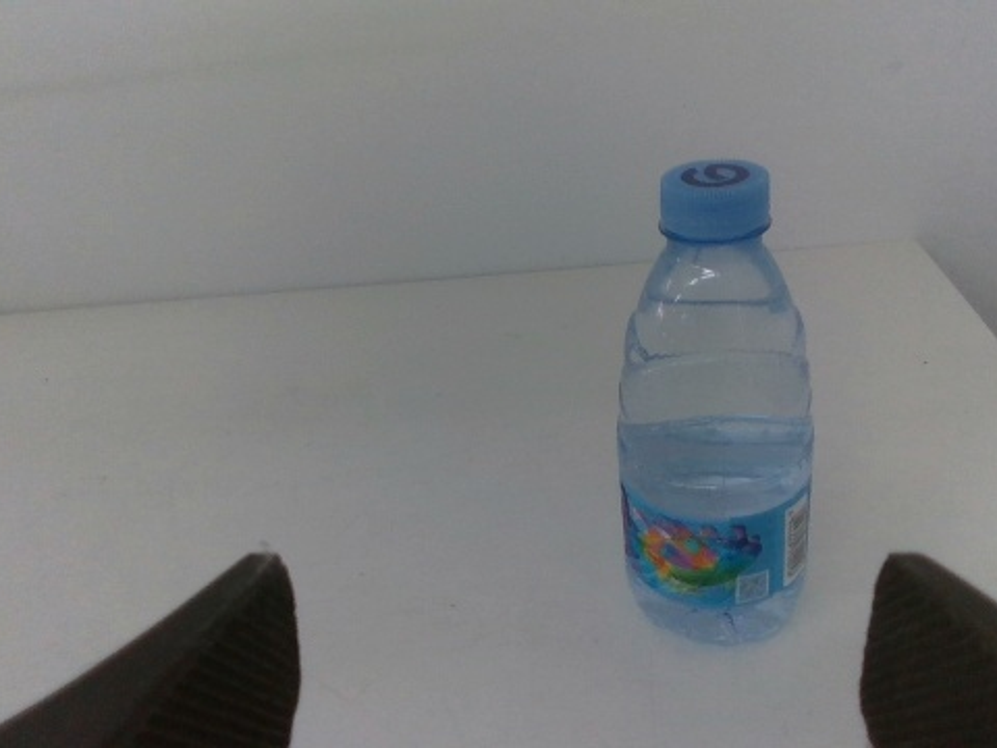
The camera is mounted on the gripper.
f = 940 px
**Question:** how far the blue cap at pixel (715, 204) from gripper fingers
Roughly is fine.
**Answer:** Approx. 0.16 m.

